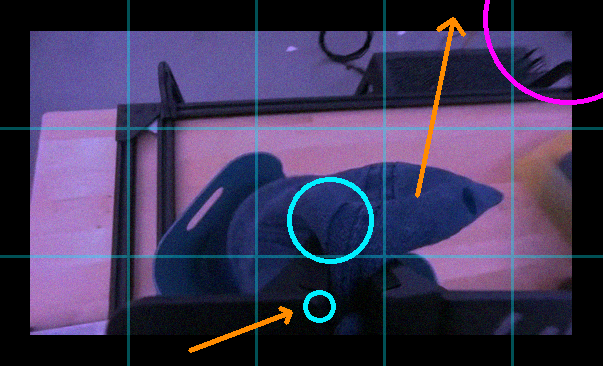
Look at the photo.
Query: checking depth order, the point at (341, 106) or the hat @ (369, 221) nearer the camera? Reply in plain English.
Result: That's the hat @ (369, 221).
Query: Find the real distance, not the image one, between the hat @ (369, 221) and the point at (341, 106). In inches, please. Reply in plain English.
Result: ~16.6 inches
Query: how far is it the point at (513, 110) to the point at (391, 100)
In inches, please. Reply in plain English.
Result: Around 10.1 inches.
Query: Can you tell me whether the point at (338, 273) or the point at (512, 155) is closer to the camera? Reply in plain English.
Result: Pretty sure it's the point at (338, 273).
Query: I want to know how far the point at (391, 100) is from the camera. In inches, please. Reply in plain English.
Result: 19.5 inches, roughly.
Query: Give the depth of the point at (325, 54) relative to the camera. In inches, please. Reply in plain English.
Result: Close to 61.7 inches.
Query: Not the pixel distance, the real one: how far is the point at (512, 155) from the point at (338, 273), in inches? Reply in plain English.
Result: About 22.7 inches, straight-line.
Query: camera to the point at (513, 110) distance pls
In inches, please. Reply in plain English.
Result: About 21.0 inches from the camera.
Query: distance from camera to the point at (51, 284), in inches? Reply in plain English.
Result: The point at (51, 284) sits about 13.6 inches away.
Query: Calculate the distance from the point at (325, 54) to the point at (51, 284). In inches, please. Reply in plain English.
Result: Roughly 61.9 inches.
